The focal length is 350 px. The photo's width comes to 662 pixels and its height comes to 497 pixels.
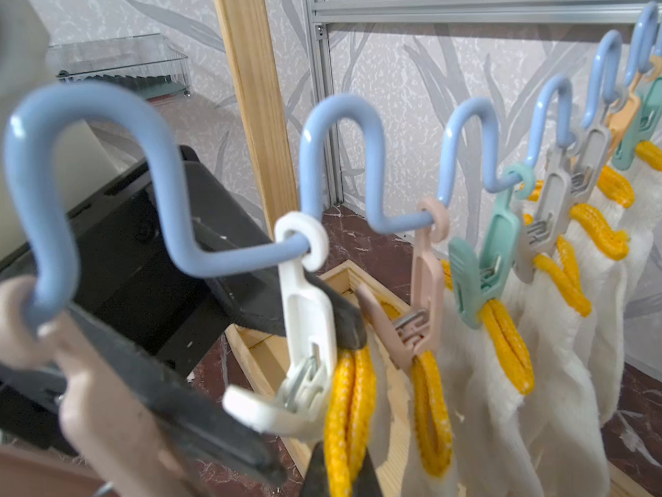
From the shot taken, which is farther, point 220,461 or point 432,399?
point 432,399

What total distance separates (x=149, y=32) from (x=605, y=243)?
2.264 feet

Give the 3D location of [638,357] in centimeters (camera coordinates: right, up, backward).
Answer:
(43.0, -14.3, -48.3)

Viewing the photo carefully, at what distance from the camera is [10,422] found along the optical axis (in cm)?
11.1

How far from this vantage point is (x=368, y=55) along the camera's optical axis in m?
0.675

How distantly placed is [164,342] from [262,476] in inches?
2.99

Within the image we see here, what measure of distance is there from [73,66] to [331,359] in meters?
0.655

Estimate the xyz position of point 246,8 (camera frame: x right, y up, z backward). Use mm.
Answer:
(-84, 223, -357)

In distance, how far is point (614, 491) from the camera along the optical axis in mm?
319

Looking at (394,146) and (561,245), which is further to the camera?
(394,146)

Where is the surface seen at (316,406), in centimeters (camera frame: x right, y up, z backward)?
(-0.4, -3.8, -9.0)

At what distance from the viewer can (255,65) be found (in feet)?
1.235

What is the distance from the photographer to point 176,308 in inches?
5.69

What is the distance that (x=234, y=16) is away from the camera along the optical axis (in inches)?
13.92

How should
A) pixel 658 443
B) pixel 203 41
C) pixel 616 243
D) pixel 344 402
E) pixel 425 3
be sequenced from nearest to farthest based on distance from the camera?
pixel 344 402
pixel 616 243
pixel 658 443
pixel 425 3
pixel 203 41

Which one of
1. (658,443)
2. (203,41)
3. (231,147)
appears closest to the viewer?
(658,443)

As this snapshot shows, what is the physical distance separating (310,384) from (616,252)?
16.6 cm

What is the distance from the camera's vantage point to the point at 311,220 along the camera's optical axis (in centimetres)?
8.6

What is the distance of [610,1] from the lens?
1.147ft

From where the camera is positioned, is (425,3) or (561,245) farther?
(425,3)

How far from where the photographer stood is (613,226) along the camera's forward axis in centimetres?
18.4

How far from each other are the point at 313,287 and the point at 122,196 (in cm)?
7.4

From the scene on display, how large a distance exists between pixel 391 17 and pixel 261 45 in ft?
0.960
